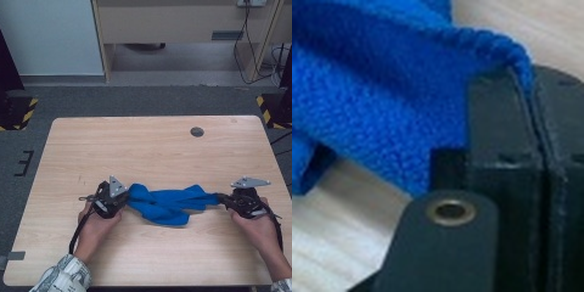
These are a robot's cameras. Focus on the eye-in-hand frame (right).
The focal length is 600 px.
The camera is separated from the spot at pixel (499,26) by 154 mm.
The distance from the camera to the spot at pixel (307,216) is 141 mm.
Measured point to point, the spot at pixel (362,128) and the spot at pixel (579,265) are 60 mm apart.
Given the spot at pixel (560,152) and the spot at pixel (376,100), the farther one from the lens is the spot at pixel (376,100).
Between the spot at pixel (362,128) and the spot at pixel (579,265), the more distant from the lens is the spot at pixel (362,128).
The z-distance from the camera to the spot at pixel (351,232) is 138 mm.
The real-world distance between the spot at pixel (351,232) and the spot at pixel (499,26) is approximately 64 mm.
